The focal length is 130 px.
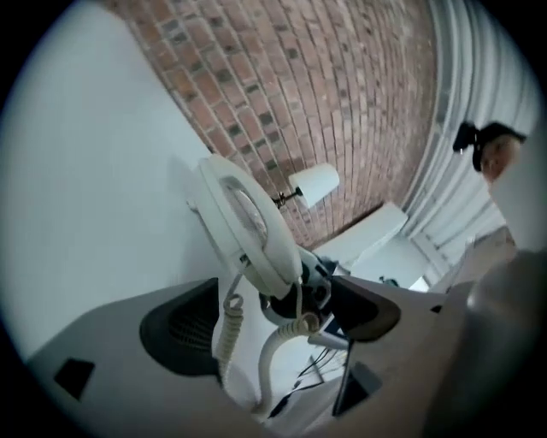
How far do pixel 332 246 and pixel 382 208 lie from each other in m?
0.669

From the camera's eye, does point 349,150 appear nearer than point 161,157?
No

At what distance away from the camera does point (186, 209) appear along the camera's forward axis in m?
0.173

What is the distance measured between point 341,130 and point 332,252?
0.957 metres

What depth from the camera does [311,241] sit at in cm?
116.7

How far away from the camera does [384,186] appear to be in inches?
36.91

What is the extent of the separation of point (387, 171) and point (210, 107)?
47.65 inches

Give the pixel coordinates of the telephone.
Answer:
[248, 218]

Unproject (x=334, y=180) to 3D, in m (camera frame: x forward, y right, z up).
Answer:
(0.465, 0.232, 0.138)

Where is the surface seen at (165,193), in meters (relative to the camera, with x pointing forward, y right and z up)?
(0.142, -0.147, 0.030)

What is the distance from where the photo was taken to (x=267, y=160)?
496mm

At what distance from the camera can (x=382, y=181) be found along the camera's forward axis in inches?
34.77

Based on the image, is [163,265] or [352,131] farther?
[352,131]

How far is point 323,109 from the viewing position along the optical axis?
40.2cm

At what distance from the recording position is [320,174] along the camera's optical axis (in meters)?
0.451

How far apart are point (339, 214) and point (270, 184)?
69.4 cm

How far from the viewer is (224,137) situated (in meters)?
0.382

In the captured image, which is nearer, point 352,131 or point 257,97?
point 257,97
